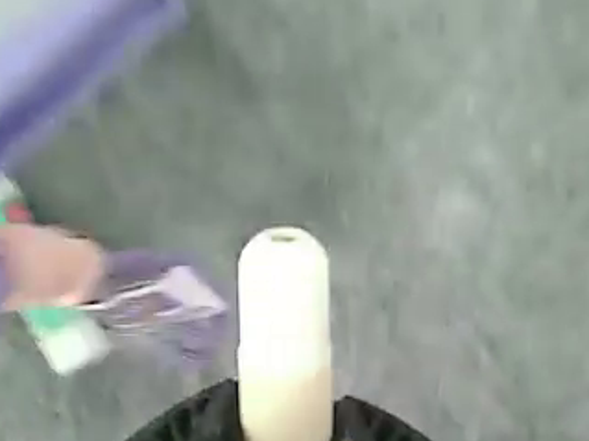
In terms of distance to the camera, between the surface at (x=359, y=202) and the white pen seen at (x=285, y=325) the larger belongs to the surface at (x=359, y=202).
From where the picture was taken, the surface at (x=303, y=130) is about 11.3 inches away.
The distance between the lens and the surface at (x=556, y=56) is 11.1 inches.
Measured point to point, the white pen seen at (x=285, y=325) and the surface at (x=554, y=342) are 7.2 inches apart.
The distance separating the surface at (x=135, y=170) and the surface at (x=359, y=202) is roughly 3.0 inches.
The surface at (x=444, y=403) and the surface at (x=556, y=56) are 4.9 inches apart.
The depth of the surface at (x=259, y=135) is 11.4 inches.
